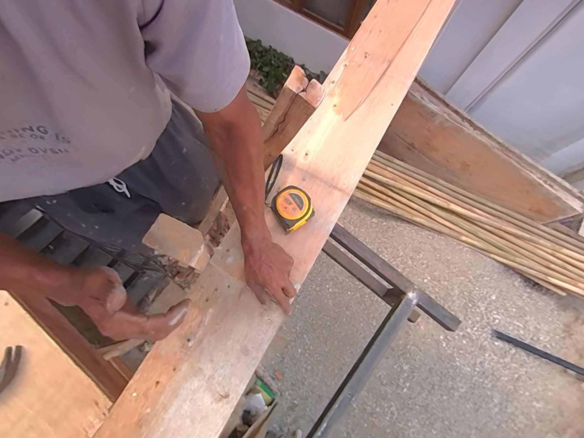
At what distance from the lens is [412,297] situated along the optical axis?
2.533 ft

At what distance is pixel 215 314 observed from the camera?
509 millimetres

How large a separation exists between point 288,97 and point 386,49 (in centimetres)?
44.2

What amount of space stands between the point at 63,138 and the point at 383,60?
0.664 metres

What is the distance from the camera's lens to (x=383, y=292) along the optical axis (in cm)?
95.8

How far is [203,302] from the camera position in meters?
0.514

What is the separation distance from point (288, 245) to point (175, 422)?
0.353 m

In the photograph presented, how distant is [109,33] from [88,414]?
0.567 metres

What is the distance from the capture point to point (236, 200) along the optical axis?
42.7 centimetres

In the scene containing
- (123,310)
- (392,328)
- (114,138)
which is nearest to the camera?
(114,138)

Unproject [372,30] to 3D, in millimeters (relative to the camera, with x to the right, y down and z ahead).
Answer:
(202, -473, 688)

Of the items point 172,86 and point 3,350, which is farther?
point 3,350

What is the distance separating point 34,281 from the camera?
295 mm

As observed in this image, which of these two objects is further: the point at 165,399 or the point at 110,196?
the point at 110,196

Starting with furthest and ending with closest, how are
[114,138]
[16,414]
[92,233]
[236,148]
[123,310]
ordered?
[92,233]
[16,414]
[236,148]
[123,310]
[114,138]

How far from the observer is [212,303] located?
1.685 feet

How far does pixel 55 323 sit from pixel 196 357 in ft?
0.920

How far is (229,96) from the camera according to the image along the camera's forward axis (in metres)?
0.266

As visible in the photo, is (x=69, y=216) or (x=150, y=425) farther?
(x=69, y=216)

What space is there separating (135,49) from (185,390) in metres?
0.503

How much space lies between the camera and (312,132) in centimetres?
61.7

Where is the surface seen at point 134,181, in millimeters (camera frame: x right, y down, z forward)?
(-294, -70, 515)

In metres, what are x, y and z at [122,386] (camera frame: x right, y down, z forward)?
(-0.314, 0.311, 0.510)
